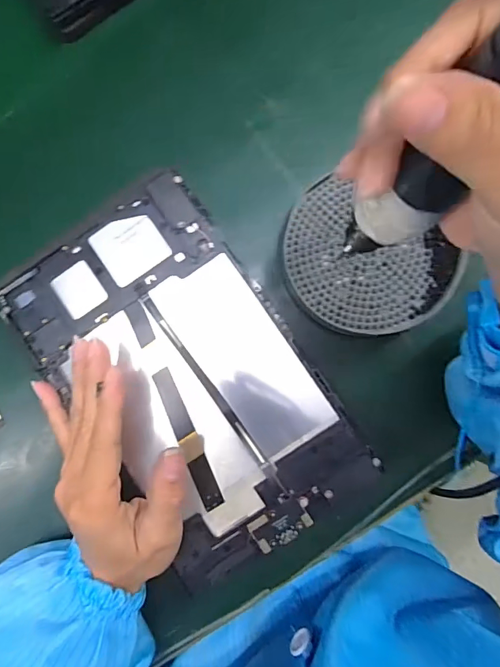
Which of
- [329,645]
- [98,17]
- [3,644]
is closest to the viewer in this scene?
[3,644]

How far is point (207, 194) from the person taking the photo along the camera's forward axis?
0.32m

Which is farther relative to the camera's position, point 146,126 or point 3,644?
point 146,126

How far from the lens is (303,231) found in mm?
315

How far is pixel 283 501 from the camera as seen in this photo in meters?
0.28

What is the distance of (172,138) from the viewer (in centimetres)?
32.6

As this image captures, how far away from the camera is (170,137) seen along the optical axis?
0.33 metres

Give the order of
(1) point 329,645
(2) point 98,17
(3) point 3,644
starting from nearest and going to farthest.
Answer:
(3) point 3,644 → (1) point 329,645 → (2) point 98,17

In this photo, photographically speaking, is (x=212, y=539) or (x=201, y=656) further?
(x=201, y=656)

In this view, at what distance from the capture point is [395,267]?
0.32 meters

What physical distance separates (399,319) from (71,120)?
284mm

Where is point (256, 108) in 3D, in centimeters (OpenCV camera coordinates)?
(0.1, -15.9, 32.4)

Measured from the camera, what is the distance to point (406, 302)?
0.32 metres

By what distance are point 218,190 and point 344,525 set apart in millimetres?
250

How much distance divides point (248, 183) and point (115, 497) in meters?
0.23

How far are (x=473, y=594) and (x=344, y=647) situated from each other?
148 mm

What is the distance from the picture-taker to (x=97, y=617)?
0.784 feet

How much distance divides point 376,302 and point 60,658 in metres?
0.29

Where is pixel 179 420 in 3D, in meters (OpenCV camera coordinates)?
(-0.048, 0.058, 0.281)

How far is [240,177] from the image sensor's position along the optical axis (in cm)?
32.0

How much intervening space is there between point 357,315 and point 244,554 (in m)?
0.17

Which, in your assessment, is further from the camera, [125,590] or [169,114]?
[169,114]

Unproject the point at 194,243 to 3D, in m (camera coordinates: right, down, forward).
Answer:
(-0.039, -0.058, 0.289)
